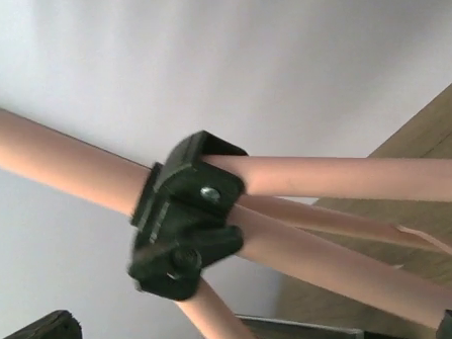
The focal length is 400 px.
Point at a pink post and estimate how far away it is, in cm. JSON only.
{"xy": [402, 179], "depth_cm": 11.7}
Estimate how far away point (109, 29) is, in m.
0.59
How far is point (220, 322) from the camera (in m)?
0.14
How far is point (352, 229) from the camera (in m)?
0.24
